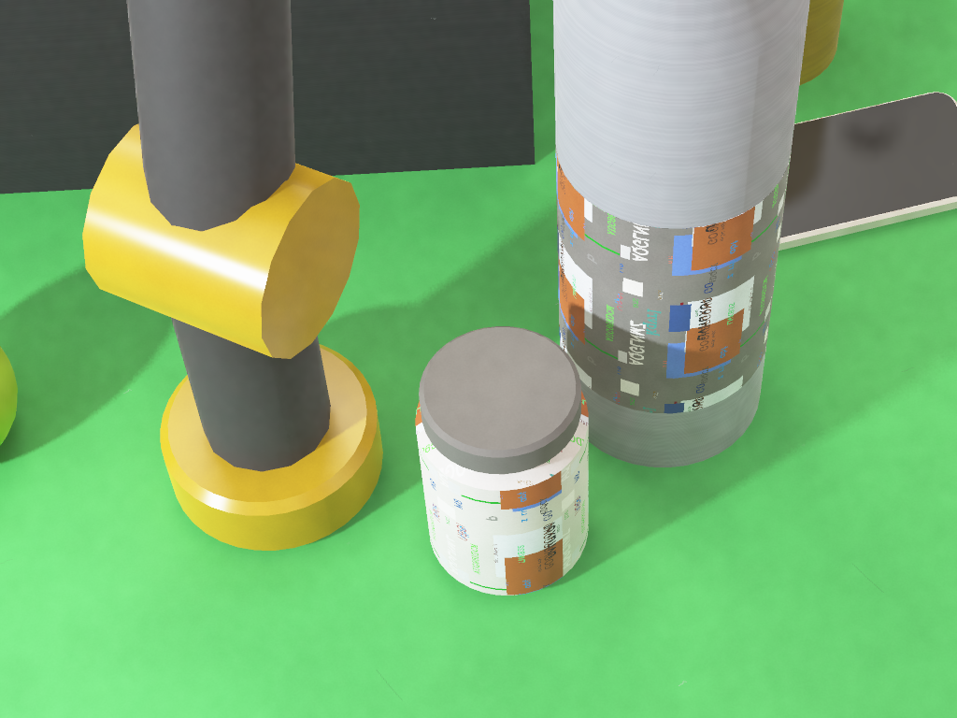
farther from camera: the spot at pixel (723,72) than the spot at pixel (321,466)?
Answer:
nope
Could you estimate how far the jar seen at (504,459) is from the camera? Use mm. Digits only.
Answer:
677
The spot at pixel (533,1) is less than 1800 millimetres from camera, true?
Answer:
yep
